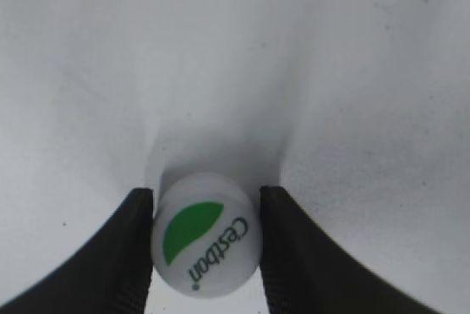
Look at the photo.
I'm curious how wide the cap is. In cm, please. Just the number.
2.8
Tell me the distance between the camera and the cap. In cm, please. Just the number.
10.6
